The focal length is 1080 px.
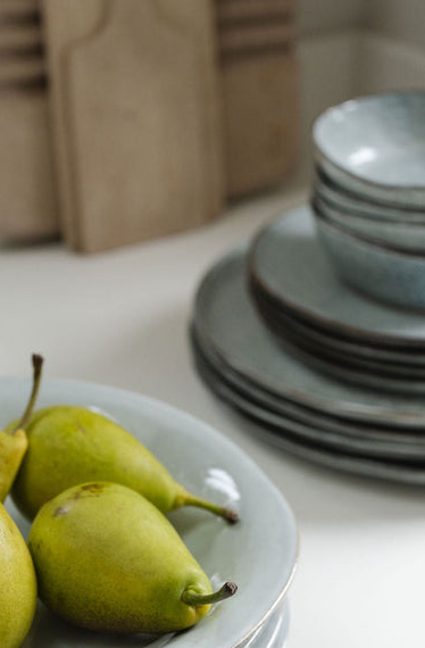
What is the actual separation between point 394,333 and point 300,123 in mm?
512

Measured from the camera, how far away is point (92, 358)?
784mm

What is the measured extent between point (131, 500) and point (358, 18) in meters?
0.83

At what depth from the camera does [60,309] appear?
2.80 ft

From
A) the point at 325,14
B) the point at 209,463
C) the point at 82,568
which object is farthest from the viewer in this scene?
the point at 325,14

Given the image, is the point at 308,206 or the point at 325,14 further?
the point at 325,14

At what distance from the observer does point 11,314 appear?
0.85 metres

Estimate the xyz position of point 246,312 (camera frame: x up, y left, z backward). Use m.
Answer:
(0.01, -0.02, -0.78)

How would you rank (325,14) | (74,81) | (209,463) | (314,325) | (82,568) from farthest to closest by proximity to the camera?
(325,14) > (74,81) > (314,325) > (209,463) > (82,568)

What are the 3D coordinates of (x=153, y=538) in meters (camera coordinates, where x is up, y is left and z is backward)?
(-0.09, 0.02, -0.44)

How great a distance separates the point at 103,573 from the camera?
1.42 feet

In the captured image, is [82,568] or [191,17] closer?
[82,568]

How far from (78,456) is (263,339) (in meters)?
0.27

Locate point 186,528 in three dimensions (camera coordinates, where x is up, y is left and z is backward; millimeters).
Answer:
(-97, 12, -511)

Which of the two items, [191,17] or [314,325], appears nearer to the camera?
[314,325]

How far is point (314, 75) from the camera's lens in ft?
3.70

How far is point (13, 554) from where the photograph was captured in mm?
427

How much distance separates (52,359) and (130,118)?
240 mm

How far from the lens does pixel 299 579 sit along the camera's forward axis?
0.58m

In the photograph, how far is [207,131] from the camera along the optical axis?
3.13 feet

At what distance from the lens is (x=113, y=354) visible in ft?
2.60

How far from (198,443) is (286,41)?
57 cm

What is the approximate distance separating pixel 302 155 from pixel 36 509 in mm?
707
